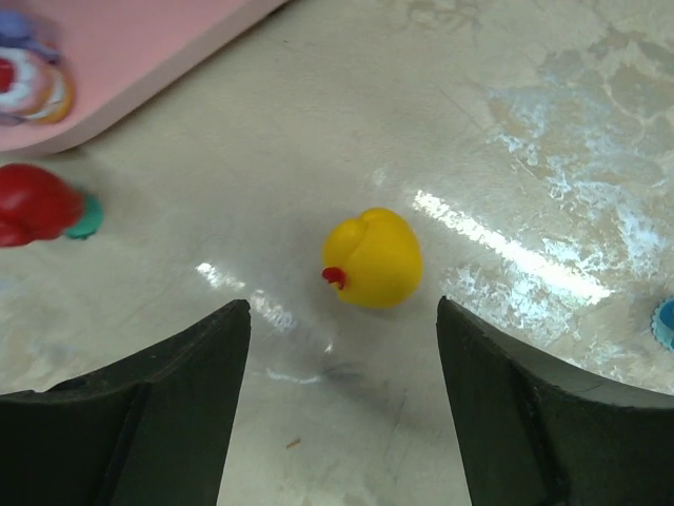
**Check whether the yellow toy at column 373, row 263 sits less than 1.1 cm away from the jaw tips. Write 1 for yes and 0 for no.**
0

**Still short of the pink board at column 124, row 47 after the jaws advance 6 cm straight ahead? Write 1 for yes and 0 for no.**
1

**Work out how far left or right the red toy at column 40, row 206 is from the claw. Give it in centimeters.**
For the red toy at column 40, row 206: 12.3 cm to the left.

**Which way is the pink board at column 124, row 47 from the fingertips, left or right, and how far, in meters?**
For the pink board at column 124, row 47: 0.093 m to the left.

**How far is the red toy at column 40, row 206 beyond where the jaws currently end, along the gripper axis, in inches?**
Roughly 1.6 in.

